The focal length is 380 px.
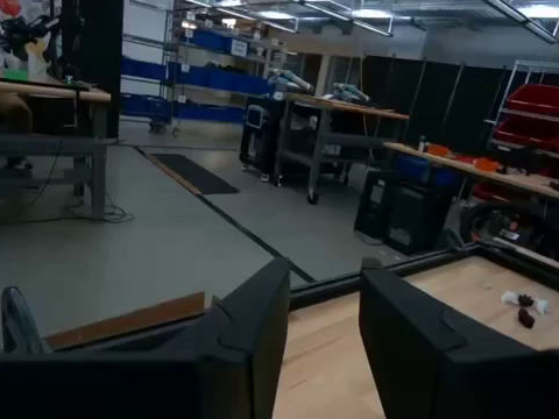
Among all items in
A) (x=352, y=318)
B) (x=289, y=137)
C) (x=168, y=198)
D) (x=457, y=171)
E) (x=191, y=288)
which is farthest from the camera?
(x=289, y=137)

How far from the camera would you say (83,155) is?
2.42 meters

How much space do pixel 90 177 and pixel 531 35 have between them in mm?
5189

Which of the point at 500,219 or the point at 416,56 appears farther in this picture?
the point at 416,56

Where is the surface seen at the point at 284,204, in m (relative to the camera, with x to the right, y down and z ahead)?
(0.053, -0.050, 3.701)

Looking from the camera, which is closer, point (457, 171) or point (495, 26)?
point (457, 171)

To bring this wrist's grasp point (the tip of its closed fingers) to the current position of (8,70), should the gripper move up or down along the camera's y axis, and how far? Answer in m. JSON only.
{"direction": "up", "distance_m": 0.777}

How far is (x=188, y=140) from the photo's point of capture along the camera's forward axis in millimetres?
5694

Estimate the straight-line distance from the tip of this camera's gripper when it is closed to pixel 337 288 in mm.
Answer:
395

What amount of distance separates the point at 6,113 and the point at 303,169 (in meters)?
2.84

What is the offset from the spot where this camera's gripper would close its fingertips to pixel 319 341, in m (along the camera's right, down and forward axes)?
(0.029, 0.120, 0.288)

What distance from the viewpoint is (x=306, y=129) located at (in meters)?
4.27

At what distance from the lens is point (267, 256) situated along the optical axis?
252.6cm

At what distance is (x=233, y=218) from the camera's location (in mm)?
3111

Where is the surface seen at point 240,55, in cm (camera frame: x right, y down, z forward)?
(-56.0, -222.2, 545.6)

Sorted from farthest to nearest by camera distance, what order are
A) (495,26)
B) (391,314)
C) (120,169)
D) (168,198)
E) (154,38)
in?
(154,38), (495,26), (120,169), (168,198), (391,314)

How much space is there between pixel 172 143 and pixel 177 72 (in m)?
1.01

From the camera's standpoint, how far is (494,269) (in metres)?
0.68

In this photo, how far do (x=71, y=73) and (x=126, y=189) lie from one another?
3.216ft

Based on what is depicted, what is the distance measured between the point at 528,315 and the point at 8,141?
8.124 feet

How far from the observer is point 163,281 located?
6.655 feet

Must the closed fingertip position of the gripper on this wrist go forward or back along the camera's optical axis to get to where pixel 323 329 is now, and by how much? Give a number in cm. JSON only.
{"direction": "forward", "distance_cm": 31.0}

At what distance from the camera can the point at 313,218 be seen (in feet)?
11.37

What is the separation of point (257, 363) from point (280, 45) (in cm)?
582.1

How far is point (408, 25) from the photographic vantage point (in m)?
5.21

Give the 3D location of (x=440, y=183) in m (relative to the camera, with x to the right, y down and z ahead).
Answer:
(1.420, -0.230, 3.275)
